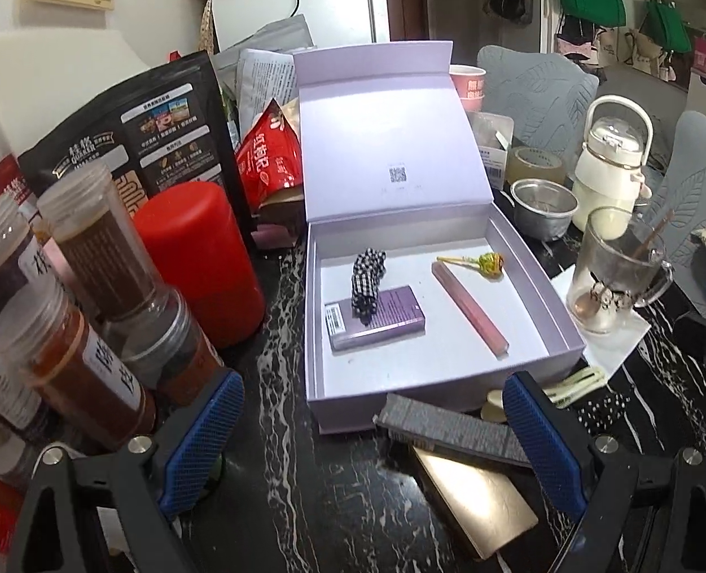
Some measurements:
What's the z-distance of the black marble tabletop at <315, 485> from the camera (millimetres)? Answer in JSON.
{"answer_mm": 237}
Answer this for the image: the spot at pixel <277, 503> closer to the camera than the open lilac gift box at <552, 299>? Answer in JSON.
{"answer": true}
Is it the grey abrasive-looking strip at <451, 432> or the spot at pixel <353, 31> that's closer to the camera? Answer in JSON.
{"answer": "grey abrasive-looking strip at <451, 432>"}
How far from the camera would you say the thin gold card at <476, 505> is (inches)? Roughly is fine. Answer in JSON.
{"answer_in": 7}
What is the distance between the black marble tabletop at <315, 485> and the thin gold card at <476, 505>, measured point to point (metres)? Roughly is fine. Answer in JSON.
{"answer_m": 0.12}
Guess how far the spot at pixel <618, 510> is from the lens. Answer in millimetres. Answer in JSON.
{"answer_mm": 42}
